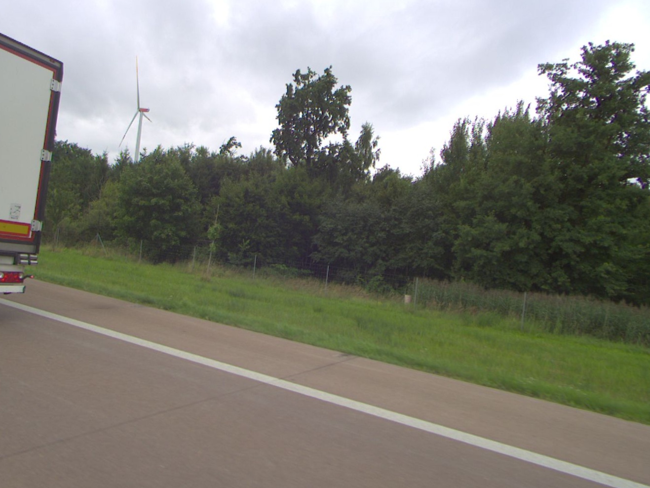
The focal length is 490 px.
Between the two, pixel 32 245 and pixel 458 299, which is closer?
pixel 32 245

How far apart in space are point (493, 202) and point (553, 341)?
47.1 feet

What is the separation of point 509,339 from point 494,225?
13744 mm

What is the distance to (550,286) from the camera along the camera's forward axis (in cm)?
3134

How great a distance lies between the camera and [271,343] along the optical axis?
8421 mm

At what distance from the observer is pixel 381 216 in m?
38.0

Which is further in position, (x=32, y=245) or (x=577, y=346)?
(x=577, y=346)

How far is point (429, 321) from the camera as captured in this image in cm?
2190

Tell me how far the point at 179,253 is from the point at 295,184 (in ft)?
44.7

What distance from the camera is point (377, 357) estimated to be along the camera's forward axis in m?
8.35

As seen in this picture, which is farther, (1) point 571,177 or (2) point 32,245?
(1) point 571,177

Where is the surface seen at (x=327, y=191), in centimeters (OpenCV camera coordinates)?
(15, -474, 4581)

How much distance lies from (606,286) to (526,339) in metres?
15.8

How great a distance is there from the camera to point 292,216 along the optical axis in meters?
40.7

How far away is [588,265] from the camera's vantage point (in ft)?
101

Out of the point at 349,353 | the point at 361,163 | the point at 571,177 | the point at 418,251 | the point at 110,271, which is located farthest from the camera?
the point at 361,163

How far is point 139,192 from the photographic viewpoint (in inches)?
1578

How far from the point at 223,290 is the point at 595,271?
22633 millimetres

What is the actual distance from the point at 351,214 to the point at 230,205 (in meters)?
10.0

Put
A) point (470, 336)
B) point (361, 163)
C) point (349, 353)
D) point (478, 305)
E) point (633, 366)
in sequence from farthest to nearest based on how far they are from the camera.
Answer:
point (361, 163) → point (478, 305) → point (470, 336) → point (633, 366) → point (349, 353)

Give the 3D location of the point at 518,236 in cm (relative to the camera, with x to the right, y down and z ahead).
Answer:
(1170, -42, 3108)

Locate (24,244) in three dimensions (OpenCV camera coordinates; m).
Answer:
(-3.85, 0.00, 5.90)

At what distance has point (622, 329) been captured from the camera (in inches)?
966
